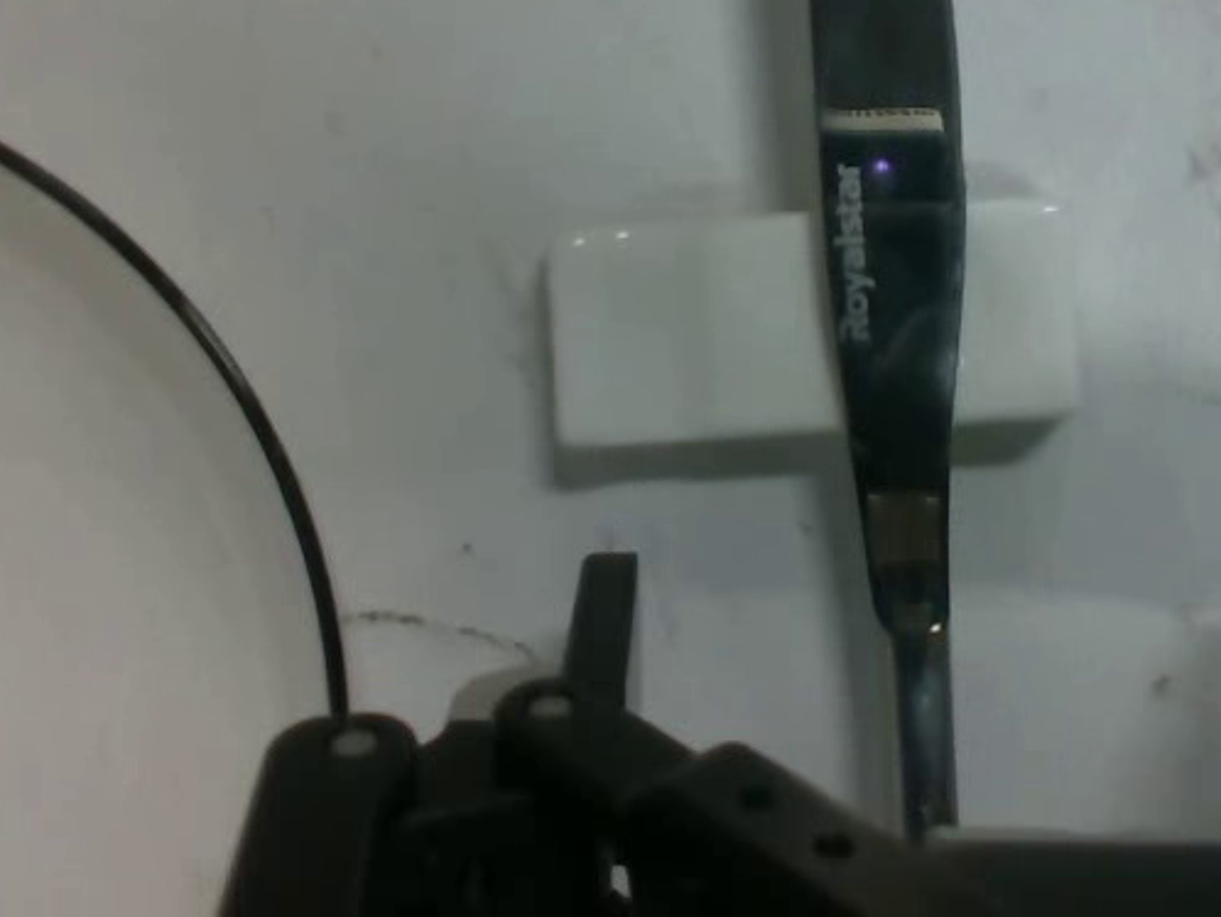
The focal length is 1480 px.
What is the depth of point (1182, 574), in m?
0.207
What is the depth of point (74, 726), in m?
0.209
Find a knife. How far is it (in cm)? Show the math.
Location: (888, 109)
Endpoints: (830, 292), (962, 284)
Apparent size = √((962 − 830)² + (292 − 284)²) = 132 px
Physical size ≈ 1.7 cm
Distance from the camera = focal length × physical size / apparent size = 1480 × 1.7 / 132 = 19.1 cm
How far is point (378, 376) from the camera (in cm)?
21.0
